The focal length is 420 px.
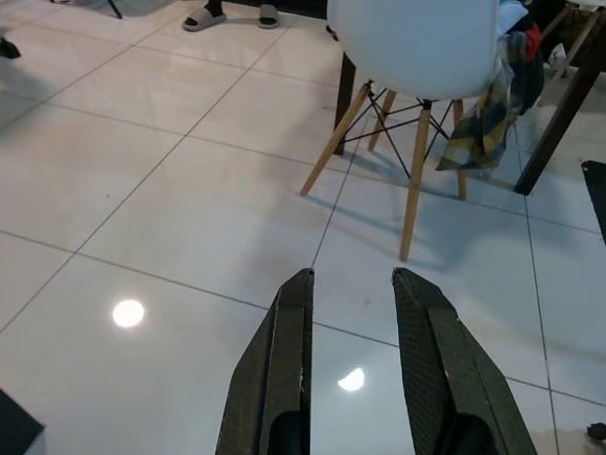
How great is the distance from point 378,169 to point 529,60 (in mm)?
485

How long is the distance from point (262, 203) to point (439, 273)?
1.554 ft

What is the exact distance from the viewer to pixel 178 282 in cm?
92.9

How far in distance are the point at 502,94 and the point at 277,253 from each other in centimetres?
57.0

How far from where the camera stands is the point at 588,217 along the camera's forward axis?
115.6 centimetres

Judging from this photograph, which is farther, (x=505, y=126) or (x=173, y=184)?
(x=173, y=184)

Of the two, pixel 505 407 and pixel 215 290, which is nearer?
pixel 505 407

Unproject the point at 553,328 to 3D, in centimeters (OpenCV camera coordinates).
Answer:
(54.7, 22.1, 90.7)

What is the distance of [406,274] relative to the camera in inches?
4.27

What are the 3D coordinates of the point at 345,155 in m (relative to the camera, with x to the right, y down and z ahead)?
(0.128, -0.216, 1.275)

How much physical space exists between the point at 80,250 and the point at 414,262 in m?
0.771

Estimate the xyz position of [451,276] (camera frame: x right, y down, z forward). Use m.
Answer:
(0.350, 0.115, 0.985)

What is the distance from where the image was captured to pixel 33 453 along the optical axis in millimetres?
691

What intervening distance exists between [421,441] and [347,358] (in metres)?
0.782

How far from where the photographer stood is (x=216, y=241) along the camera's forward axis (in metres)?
1.014

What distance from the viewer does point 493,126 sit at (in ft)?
2.555

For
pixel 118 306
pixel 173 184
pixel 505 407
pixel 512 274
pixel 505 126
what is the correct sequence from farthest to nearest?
pixel 173 184, pixel 512 274, pixel 118 306, pixel 505 126, pixel 505 407

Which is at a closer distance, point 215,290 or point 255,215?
point 215,290

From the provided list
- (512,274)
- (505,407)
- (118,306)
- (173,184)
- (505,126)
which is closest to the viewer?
(505,407)

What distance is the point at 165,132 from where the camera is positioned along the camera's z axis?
4.220 ft

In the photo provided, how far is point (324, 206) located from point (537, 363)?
1.976ft

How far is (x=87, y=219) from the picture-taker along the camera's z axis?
103.1cm

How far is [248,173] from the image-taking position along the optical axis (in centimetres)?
118.5
